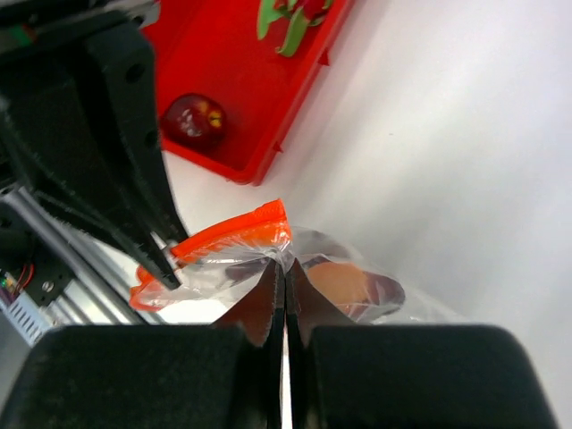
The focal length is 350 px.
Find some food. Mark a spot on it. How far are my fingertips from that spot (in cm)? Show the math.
Where the fingertips would meet: pixel (285, 264), depth ≈ 14.9 cm
Food: pixel (193, 122), depth ≈ 44.8 cm
Ahead = object depth - fingertip depth = 44.8 - 14.9 = 29.9 cm
Right of the fingertips ≈ -12.2 cm
Down from the fingertips ≈ -14.2 cm
Total distance = √(ahead² + right² + down²) = √(29.9² + (-12.2)² + (-14.2)²) = 35.3 cm
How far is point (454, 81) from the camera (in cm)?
45.9
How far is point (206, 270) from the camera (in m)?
0.177
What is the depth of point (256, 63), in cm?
52.5
